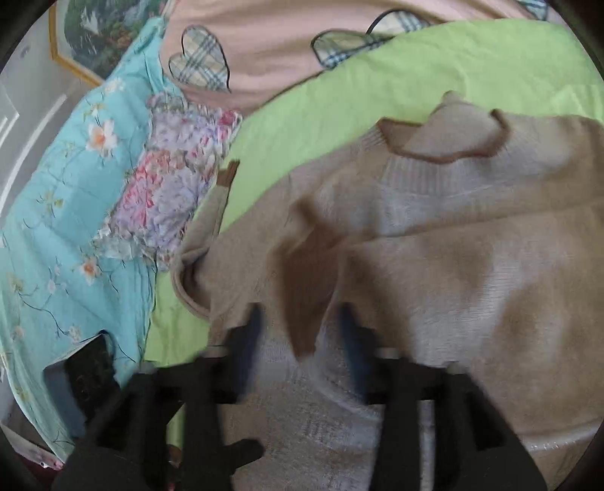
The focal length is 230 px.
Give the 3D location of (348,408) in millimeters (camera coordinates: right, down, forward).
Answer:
(32, 103, 123)

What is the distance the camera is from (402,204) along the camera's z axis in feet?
0.471

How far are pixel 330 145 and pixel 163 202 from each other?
1.344ft

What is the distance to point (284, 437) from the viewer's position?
0.453 ft

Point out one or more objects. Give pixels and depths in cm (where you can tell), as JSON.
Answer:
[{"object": "floral cloth", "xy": [178, 181], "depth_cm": 47.1}, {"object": "brown cuff", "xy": [305, 287], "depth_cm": 18.0}, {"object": "turquoise flowered quilt", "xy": [65, 212]}]

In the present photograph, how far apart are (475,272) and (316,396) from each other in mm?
131

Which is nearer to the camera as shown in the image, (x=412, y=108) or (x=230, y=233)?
(x=412, y=108)

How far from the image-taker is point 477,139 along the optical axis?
105 millimetres

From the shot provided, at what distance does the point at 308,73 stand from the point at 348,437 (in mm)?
483

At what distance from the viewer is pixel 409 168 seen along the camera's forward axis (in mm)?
137

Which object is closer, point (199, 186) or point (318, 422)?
point (318, 422)

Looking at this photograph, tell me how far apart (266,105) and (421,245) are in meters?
0.426

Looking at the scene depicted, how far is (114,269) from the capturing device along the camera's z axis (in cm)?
43.6

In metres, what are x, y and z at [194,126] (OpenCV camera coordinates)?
(-0.267, -0.309, 0.483)

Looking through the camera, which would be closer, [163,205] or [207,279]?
[207,279]

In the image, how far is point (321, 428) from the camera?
0.126 metres

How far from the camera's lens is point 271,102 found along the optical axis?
394mm

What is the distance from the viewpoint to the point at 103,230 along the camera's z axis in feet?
1.348
